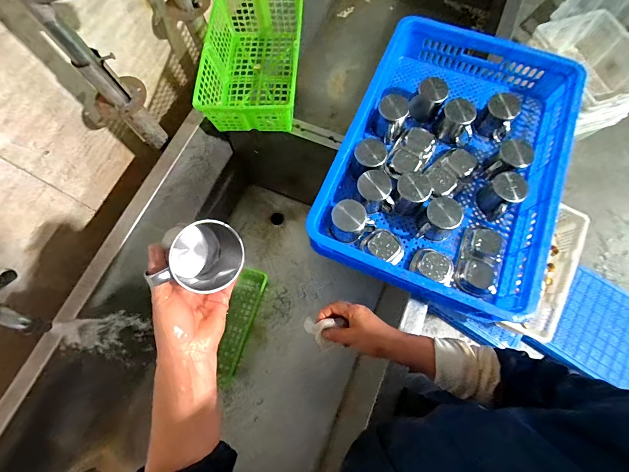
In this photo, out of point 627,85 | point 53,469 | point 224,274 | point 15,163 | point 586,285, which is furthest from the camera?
point 627,85

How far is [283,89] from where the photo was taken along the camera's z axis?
745mm

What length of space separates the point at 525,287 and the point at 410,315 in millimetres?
201

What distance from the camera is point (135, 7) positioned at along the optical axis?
68.8 cm

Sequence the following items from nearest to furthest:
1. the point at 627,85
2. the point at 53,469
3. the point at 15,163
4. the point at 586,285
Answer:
the point at 15,163 < the point at 53,469 < the point at 586,285 < the point at 627,85

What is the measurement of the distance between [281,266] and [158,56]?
0.682 m

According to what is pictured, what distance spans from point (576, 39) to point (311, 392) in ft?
6.338

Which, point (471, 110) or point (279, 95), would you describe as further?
point (279, 95)

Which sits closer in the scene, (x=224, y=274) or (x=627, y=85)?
(x=224, y=274)

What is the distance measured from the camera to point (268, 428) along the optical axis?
86.2cm

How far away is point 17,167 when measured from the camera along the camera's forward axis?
589 millimetres

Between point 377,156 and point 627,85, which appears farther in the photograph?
point 627,85

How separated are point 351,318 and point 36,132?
703 mm

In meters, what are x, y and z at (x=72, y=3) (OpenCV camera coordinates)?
(-0.454, -0.436, 0.567)

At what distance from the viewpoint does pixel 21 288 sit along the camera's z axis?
0.690 metres

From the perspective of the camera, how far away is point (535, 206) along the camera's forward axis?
1.912 ft

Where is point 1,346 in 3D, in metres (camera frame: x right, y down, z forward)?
(-0.723, 0.255, 0.698)

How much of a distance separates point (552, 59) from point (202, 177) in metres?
0.852

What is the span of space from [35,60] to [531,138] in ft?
3.377

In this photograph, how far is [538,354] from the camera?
122.2cm

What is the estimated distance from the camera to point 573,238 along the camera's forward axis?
1.004 metres

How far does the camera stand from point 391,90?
2.413 feet

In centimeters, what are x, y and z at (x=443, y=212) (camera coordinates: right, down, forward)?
(24.2, -4.4, 56.8)
